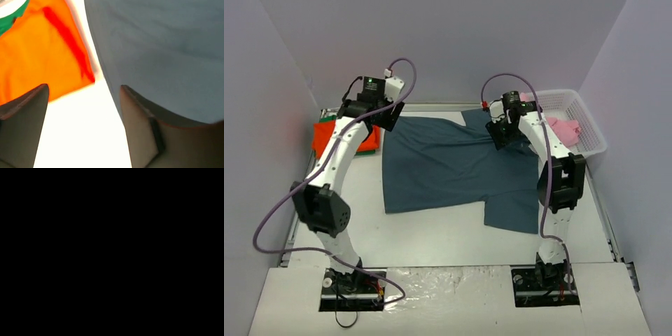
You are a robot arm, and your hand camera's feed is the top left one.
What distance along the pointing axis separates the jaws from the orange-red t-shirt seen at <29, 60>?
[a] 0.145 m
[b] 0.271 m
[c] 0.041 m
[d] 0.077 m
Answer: a
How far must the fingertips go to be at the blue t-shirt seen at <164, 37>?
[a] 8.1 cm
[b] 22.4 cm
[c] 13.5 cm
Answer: b
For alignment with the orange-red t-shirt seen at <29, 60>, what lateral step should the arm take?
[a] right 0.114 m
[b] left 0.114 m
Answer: b
